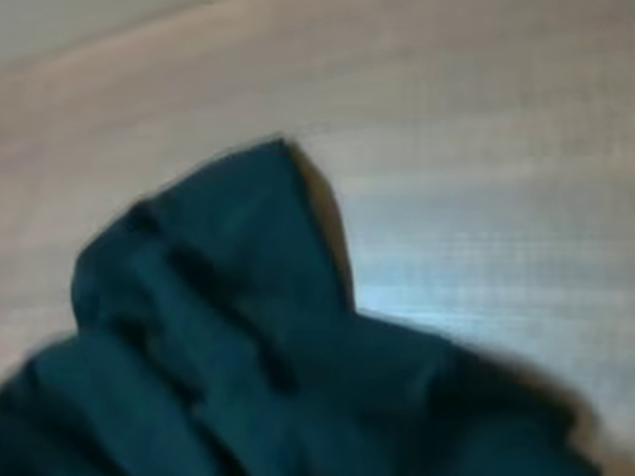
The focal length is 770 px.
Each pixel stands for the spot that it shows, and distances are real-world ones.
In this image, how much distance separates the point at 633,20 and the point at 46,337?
1.507 ft

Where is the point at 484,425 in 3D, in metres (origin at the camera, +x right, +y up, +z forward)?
(0.071, -0.079, 0.314)

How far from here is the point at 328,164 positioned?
45.6 centimetres

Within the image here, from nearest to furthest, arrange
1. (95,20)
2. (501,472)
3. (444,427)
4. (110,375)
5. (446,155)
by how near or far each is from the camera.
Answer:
1. (501,472)
2. (444,427)
3. (446,155)
4. (110,375)
5. (95,20)

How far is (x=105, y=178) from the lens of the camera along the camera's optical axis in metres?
0.619

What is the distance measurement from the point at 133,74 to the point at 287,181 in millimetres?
249

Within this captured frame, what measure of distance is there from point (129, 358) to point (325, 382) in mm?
150

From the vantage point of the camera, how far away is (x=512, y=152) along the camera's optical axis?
1.213 ft

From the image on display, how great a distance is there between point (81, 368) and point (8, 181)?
29.7 cm

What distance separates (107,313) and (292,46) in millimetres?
210

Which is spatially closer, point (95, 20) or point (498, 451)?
point (498, 451)

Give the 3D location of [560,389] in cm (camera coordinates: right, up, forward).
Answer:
(10.2, -6.4, 30.9)

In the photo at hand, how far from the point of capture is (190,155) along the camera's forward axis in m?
0.555

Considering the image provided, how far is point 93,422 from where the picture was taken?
1.573 ft

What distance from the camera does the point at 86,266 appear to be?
535 mm

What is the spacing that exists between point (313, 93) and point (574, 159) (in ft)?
0.637

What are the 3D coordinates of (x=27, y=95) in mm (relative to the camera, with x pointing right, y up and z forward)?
(-265, 131, 770)

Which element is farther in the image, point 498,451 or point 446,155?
point 446,155

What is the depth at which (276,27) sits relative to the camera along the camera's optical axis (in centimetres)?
54.2

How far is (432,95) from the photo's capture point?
0.419 m

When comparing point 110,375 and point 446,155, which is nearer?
point 446,155

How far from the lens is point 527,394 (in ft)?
1.043

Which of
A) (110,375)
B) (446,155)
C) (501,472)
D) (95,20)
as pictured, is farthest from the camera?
(95,20)
